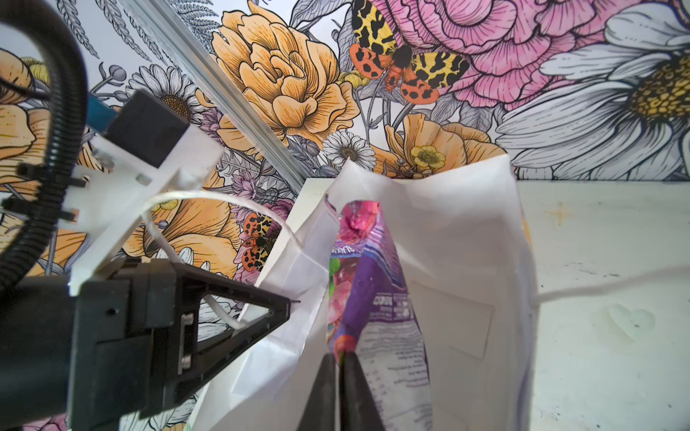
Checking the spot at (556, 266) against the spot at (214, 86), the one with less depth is the spot at (556, 266).
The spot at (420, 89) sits 12.9 inches from the camera.
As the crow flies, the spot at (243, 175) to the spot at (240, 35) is 9.6 inches.
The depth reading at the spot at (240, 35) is 14.4 inches.
